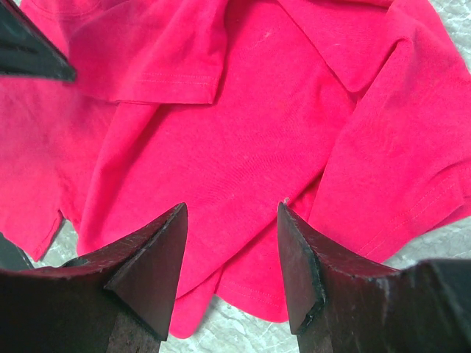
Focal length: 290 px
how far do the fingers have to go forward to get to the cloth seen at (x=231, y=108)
5.5 inches
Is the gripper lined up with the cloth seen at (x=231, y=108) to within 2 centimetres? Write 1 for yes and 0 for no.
0
